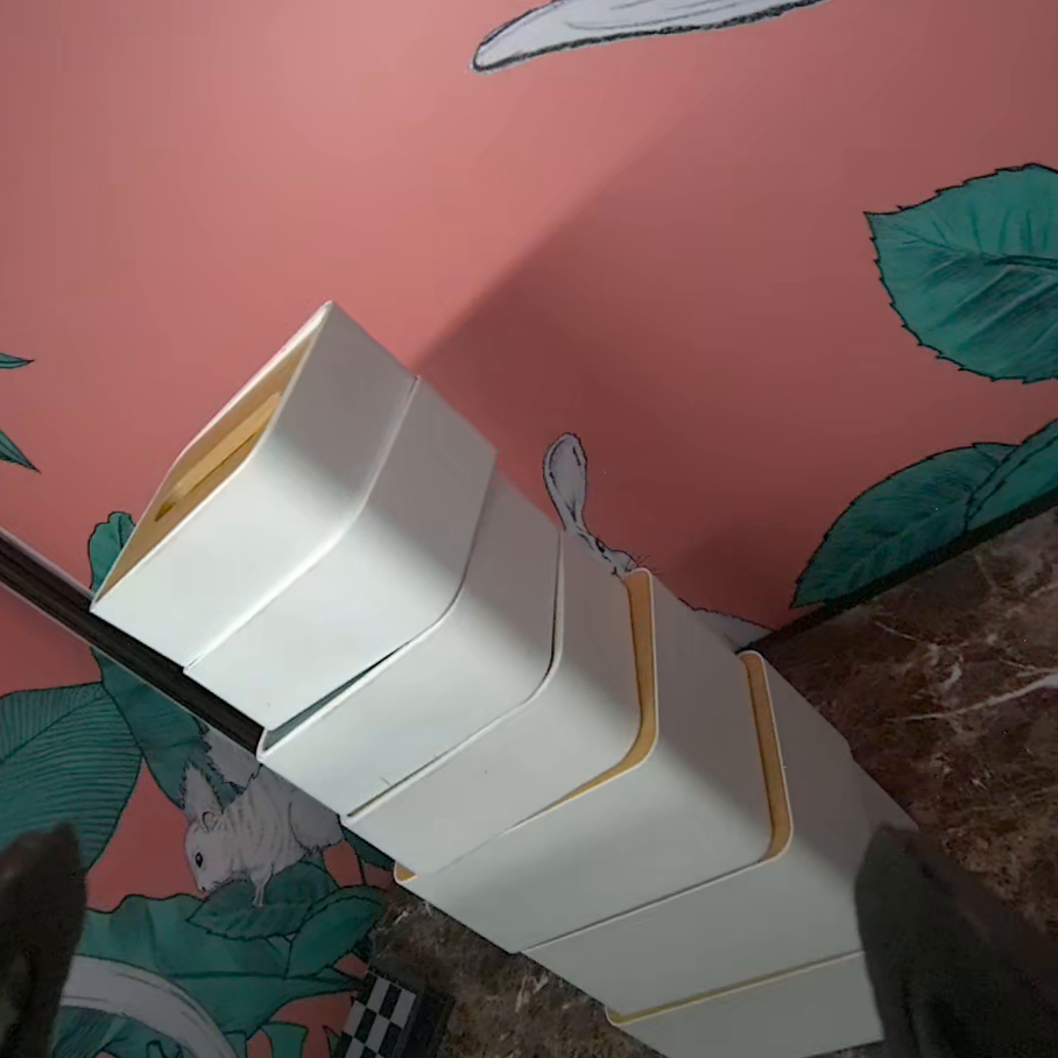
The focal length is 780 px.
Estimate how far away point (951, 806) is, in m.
0.530
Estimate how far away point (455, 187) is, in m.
0.612
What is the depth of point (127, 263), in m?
0.728
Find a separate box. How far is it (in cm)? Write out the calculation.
Location: (762, 921)
Edges: (653, 1008), (844, 739)
Size in the image = sqrt((844 - 653)**2 + (1008 - 739)**2) = 330 px
Real size ~ 19.5 cm
Depth = focal length * real size / size in the image = 780 * 19.5 / 330 = 46.1 cm
